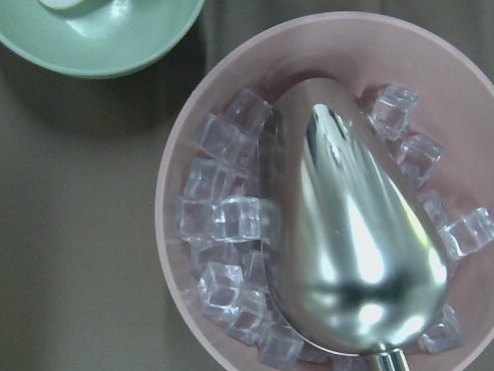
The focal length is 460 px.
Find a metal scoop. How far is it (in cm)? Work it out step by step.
Pixel: (357, 268)
Opposite edges: (286, 319), (433, 228)
Span in the image = √((433 - 286)² + (319 - 228)²) = 173 px
Physical span ≈ 8.8 cm
Depth = focal length × physical span / span in the image = 460 × 8.8 / 173 = 23.4 cm
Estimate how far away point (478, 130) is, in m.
0.265
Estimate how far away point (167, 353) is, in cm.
31.4
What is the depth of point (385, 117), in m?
0.281
